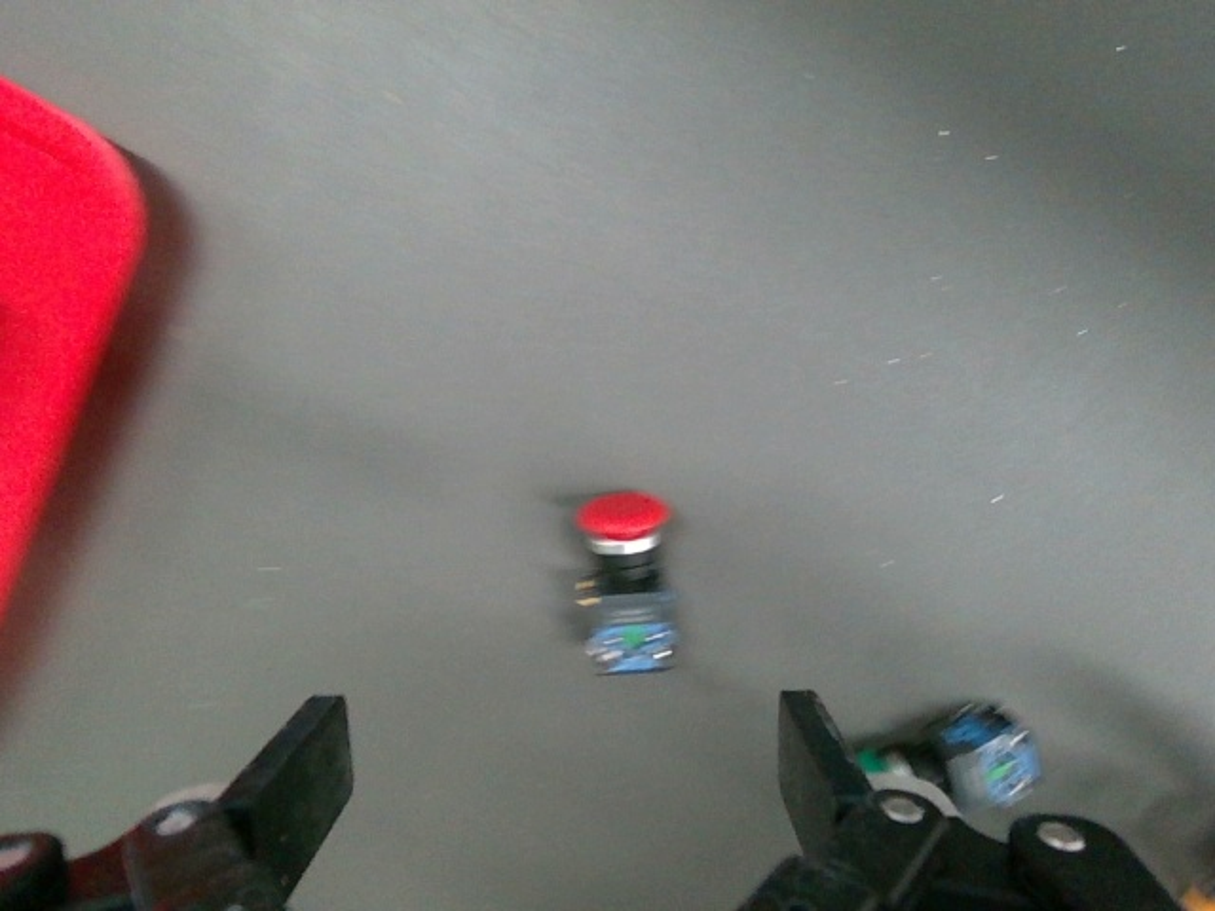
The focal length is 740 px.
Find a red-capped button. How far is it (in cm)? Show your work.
Position in the image: (631, 513)
Edges: (576, 516), (669, 516)
Span in the image = 669 − 576 = 93 px
Physical span ≈ 4.2 cm
Distance = focal length × physical span / span in the image = 740 × 4.2 / 93 = 33.4 cm
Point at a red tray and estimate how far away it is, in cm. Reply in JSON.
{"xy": [69, 190], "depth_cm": 31.2}
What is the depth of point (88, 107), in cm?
30.6
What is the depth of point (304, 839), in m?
0.129
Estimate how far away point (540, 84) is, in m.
0.302
